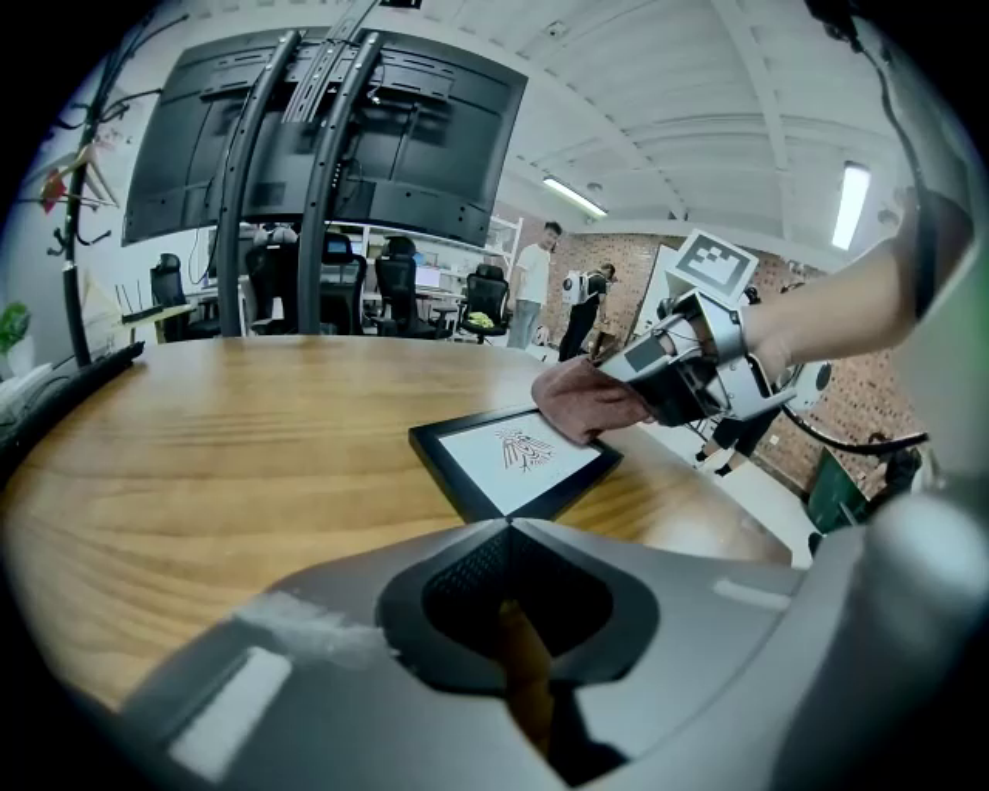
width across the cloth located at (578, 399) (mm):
77
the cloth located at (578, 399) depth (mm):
200
